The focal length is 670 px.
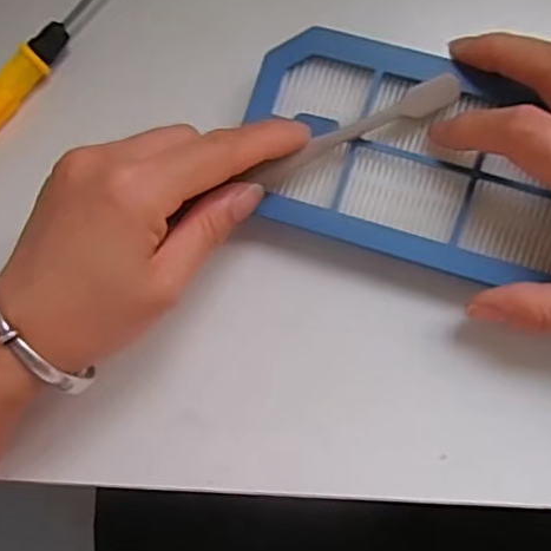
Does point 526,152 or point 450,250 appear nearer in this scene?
point 526,152

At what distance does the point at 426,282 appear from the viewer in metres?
0.307

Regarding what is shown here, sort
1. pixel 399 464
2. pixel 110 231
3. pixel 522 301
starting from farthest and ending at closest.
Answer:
pixel 399 464, pixel 522 301, pixel 110 231

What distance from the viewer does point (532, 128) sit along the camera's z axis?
0.259 meters

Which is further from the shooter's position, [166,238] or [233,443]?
[233,443]

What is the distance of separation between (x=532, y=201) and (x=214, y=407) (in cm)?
16.7

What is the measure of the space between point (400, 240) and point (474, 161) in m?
0.045

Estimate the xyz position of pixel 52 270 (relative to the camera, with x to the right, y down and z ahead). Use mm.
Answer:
(-84, -1, 250)

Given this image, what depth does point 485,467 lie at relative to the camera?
298mm

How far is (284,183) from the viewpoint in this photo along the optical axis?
30.1 centimetres

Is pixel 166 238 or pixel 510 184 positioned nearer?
pixel 166 238

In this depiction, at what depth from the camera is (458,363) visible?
0.997 ft

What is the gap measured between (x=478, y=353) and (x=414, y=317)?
0.105 feet

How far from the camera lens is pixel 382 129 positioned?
0.306 m

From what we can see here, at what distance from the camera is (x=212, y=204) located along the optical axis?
0.280 metres

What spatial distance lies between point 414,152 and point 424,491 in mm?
151

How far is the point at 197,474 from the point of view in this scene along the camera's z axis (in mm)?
307

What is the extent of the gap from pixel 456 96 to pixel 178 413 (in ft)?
0.610

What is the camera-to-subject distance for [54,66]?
343 millimetres

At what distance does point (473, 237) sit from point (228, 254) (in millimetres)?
109

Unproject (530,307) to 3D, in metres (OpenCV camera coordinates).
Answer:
(0.101, 0.014, 0.275)

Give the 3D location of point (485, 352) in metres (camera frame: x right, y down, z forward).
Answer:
(0.093, 0.035, 0.303)

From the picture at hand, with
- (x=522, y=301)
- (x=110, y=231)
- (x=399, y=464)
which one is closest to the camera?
(x=110, y=231)
